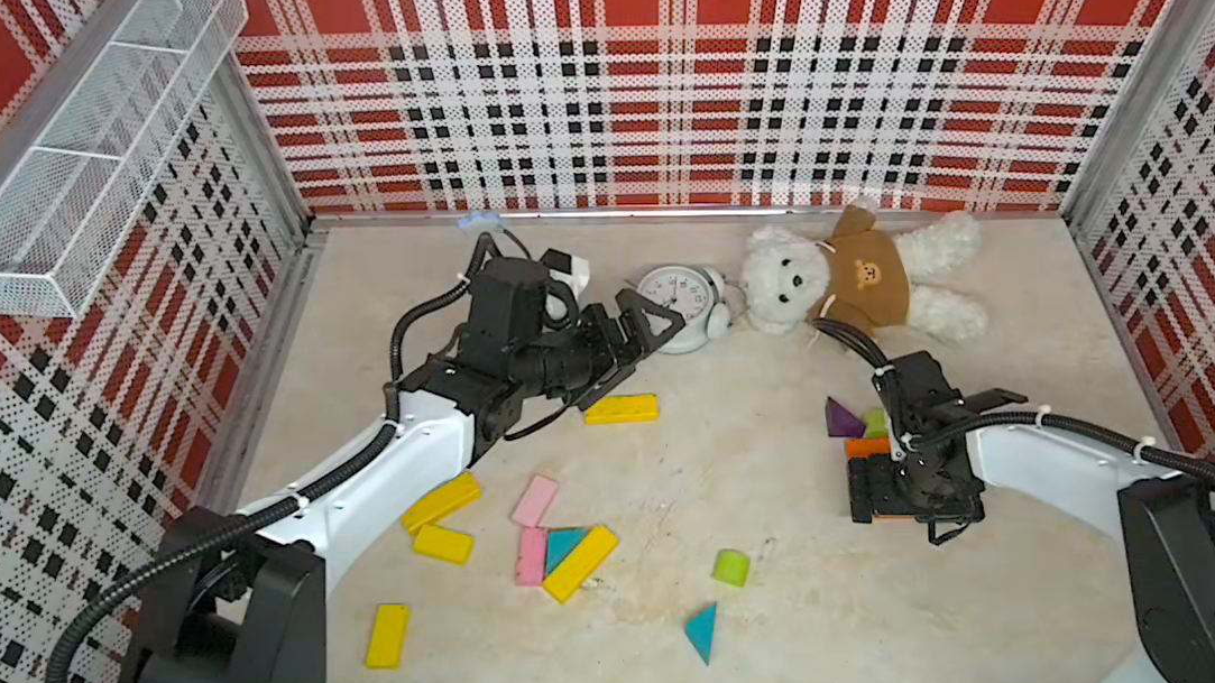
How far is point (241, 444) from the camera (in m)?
1.021
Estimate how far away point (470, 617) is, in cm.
86.9
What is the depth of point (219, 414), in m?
1.069
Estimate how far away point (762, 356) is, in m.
1.083
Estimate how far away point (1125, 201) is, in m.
1.164
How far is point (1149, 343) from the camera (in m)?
1.114
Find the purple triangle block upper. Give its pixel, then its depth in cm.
(839, 424), 98.2 cm
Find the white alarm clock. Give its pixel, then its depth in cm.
(695, 294), 109.0 cm
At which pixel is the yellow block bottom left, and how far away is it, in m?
(389, 626), 0.849 m
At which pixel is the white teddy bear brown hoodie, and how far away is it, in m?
(868, 274), 1.063 m
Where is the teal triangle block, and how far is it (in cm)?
(702, 627), 84.8 cm
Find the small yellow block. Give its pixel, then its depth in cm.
(441, 545), 90.7 cm
